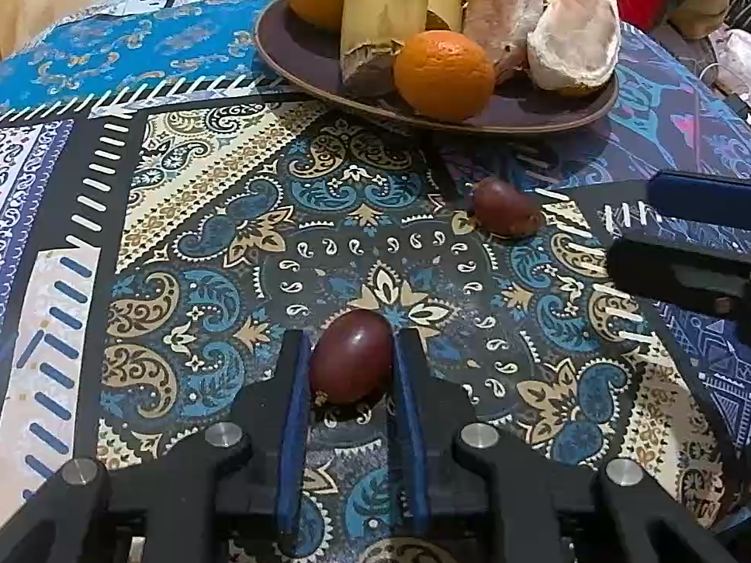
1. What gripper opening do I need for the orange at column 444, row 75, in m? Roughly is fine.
About 0.04 m
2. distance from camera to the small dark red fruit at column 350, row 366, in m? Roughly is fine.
About 0.11 m
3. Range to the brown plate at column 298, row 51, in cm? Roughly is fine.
About 23 cm
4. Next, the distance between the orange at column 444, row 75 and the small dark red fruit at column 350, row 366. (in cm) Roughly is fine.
About 10 cm
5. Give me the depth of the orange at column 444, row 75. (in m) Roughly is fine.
About 0.16 m
